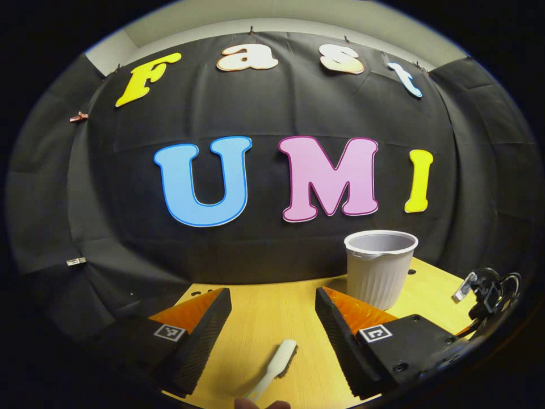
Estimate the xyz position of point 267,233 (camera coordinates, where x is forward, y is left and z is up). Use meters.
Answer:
(0.457, 0.014, -0.083)

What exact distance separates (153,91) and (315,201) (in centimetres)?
60.7

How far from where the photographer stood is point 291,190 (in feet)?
1.41

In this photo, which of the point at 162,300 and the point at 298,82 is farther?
the point at 162,300

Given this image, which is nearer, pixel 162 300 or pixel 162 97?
pixel 162 97

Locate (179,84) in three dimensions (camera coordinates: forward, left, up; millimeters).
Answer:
(357, 263, 393)

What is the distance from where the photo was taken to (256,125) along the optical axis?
399mm

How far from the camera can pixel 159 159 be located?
0.39 metres

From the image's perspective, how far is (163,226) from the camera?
438 millimetres

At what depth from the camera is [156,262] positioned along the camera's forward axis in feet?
1.53

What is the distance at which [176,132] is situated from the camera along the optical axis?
0.38m

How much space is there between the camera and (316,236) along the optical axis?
465mm

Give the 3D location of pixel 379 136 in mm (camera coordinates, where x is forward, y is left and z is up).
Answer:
(419, -305, 221)

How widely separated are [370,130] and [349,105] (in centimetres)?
9.7

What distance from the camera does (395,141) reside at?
425 mm

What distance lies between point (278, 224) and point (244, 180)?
0.15 meters

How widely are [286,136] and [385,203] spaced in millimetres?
350

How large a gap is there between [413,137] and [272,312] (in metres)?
0.72

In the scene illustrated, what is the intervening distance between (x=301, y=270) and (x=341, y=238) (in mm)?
155

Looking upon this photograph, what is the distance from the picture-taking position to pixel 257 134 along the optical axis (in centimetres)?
40.3
